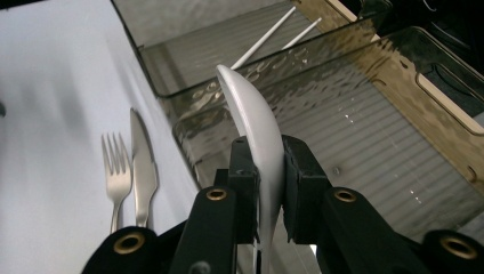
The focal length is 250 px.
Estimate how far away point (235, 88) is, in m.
0.097
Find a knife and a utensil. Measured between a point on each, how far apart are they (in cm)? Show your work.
Knife: at (145, 174), depth ~ 24.0 cm
Utensil: at (117, 167), depth ~ 24.6 cm
Offset in the image plane ~ 3.1 cm
Depth offset = 24.6 - 24.0 = 0.6 cm
Total distance = sqrt(offset in the image plane**2 + depth offset**2) = sqrt(3.1**2 + 0.6**2) = 3.2 cm
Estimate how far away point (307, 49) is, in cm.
23.6
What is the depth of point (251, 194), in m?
0.074
